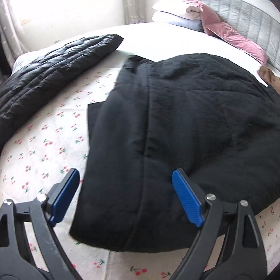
For this photo, is the large black padded coat located at x=184, y=134 or the black quilted jacket located at x=44, y=86 closer to the camera? large black padded coat
what's the real distance the large black padded coat located at x=184, y=134 to the point at x=24, y=118
Give it in centimeters. 28.7
By what amount is the point at x=45, y=63 deeper than the point at x=24, y=118, in centimeters? 4.9
Which one's further back, the point at x=150, y=234 or the point at x=101, y=160? point at x=101, y=160
Of the point at x=169, y=60 and the point at x=193, y=186, which one is farther from the camera? point at x=169, y=60
